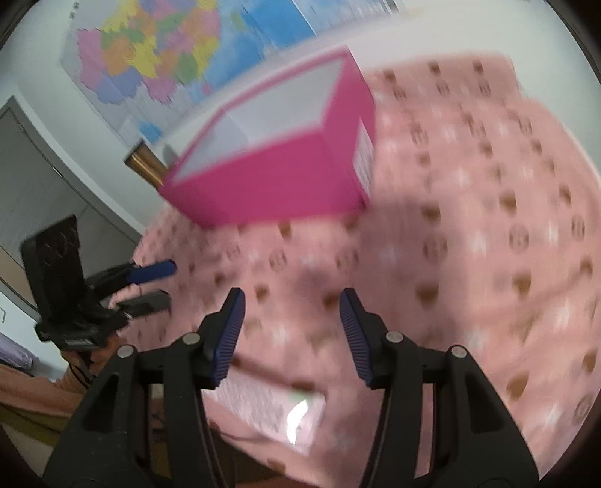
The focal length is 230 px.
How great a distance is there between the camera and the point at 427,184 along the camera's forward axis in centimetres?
19.3

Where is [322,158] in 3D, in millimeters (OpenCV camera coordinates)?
(24, -61, 173)

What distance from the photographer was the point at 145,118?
531mm

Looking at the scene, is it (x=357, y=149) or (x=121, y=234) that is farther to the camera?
(x=121, y=234)

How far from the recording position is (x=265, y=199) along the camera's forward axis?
0.804 ft

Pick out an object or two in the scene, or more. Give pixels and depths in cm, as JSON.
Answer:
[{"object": "flat pinkish packet", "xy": [271, 409], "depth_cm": 13.1}]

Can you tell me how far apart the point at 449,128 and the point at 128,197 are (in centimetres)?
142.3

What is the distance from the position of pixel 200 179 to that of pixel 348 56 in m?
0.255

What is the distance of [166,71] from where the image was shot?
15.13 inches

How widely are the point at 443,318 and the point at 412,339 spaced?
0.082 feet

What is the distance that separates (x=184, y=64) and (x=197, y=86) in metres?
0.065

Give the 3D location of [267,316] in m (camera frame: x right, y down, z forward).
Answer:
(-0.023, 0.075, 0.207)

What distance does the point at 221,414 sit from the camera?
161 millimetres

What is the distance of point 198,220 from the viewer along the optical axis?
1.161 ft

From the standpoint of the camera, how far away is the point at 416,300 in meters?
0.143

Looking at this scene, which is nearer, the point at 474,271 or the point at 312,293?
the point at 474,271

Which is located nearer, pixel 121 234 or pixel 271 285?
pixel 271 285

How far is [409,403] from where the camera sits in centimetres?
4.3
